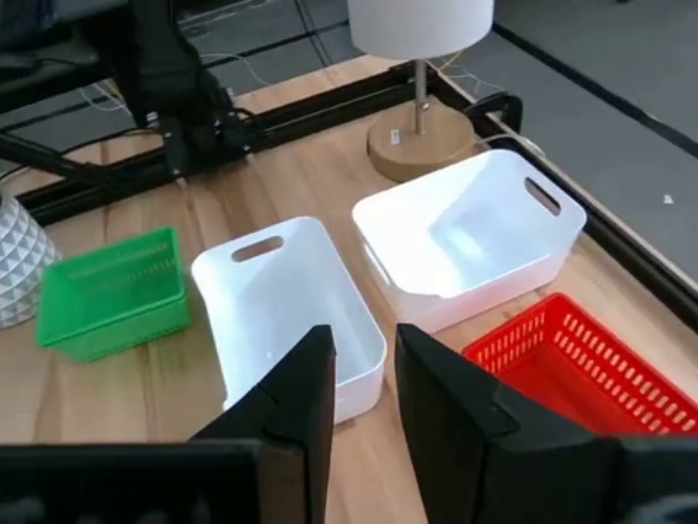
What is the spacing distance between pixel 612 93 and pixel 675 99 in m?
0.248

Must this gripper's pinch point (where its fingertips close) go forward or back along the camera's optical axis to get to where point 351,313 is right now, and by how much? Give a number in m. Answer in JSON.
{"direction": "forward", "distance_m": 0.356}

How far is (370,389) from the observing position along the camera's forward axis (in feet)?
1.302

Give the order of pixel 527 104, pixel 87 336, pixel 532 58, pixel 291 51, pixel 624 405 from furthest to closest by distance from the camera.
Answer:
1. pixel 291 51
2. pixel 532 58
3. pixel 527 104
4. pixel 87 336
5. pixel 624 405

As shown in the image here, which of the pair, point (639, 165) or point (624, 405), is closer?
point (624, 405)

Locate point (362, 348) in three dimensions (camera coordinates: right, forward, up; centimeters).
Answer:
(1.3, 46.3, -8.5)

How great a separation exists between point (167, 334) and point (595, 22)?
303.3cm

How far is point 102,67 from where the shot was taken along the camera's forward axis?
35.63 inches

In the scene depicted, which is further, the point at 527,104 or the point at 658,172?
the point at 527,104

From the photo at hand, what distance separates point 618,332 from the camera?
0.457 m

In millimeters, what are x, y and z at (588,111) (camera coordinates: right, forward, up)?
(1066, 2156, 673)

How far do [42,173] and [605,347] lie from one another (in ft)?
2.617

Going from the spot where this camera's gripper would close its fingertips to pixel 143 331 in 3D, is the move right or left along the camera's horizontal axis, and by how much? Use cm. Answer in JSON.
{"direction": "left", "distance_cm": 21.8}

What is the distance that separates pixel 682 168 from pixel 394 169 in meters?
1.749

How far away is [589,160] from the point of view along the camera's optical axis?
194.9cm

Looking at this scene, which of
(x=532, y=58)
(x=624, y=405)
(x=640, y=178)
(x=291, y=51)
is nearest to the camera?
(x=624, y=405)

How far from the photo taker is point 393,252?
54.8 centimetres

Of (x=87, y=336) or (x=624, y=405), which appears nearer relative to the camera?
(x=624, y=405)

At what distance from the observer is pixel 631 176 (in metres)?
1.861

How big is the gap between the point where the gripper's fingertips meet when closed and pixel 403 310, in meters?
0.348

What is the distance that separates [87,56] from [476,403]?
107.8 centimetres

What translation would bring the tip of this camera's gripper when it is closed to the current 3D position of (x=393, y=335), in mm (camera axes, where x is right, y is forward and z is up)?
(39, 369, -55)

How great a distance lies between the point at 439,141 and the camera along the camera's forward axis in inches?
24.82

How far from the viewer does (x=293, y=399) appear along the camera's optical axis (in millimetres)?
69

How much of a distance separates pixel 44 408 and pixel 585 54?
9.206 ft

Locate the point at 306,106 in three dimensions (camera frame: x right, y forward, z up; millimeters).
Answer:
(-70, 756, 249)

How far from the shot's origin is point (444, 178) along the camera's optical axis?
522 mm
